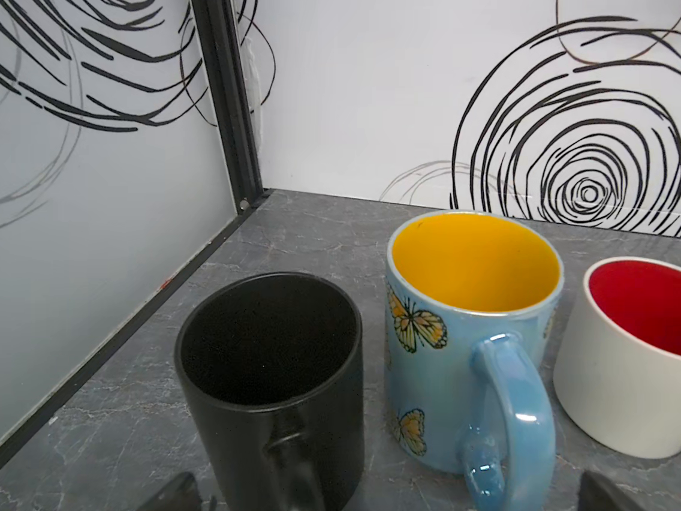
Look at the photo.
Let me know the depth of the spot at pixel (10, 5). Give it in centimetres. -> 30.1 cm.
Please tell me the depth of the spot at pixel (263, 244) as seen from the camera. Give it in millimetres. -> 427 mm.
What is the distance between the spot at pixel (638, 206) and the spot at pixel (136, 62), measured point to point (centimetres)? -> 55.1 cm.
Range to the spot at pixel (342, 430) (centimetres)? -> 17.6 cm.
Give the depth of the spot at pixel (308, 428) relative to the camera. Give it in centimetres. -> 16.0 cm.
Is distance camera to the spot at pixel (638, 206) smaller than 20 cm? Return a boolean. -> False
